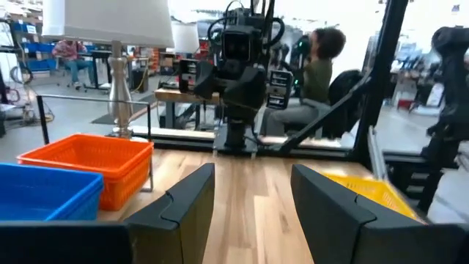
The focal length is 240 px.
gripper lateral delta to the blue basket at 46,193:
26.9cm to the left
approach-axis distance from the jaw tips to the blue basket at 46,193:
17.5cm
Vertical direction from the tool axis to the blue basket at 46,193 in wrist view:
down
